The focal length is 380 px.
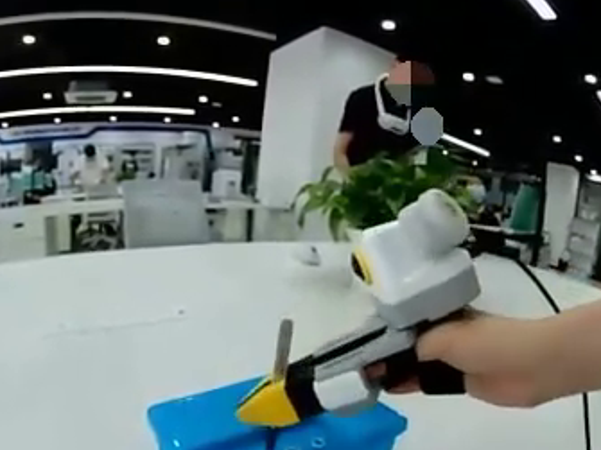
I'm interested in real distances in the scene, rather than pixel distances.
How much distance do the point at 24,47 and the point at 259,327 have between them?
4.678 meters

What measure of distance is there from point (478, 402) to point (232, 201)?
286.8cm

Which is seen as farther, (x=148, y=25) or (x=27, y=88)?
(x=27, y=88)

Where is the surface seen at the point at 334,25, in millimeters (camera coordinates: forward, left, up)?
(3200, -310, 1892)

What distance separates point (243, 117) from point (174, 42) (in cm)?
170.0

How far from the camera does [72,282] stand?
0.700 m

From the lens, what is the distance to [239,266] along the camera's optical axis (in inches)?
37.13

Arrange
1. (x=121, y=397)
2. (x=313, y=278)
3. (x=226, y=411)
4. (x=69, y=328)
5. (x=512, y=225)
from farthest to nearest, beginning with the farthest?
(x=512, y=225)
(x=313, y=278)
(x=69, y=328)
(x=121, y=397)
(x=226, y=411)

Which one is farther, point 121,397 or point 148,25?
point 148,25

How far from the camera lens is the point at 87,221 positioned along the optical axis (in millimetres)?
4250

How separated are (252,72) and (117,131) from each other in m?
2.034

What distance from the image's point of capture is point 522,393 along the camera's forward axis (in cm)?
18.5

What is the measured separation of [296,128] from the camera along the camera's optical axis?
10.859 ft

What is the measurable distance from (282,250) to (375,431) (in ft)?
3.163

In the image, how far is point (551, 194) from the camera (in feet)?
16.334

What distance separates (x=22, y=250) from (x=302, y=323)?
235.9 cm

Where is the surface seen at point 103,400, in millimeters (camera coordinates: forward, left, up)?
(318, 204, -169)

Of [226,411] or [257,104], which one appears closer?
[226,411]

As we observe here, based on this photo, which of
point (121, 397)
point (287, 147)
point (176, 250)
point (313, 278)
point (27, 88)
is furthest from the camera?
point (27, 88)

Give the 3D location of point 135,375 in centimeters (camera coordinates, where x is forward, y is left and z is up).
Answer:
(37.6, 18.9, -16.3)

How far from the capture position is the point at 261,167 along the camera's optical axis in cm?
378.8

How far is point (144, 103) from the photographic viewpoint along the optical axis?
500.6 centimetres

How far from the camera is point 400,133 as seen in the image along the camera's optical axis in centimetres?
174.0
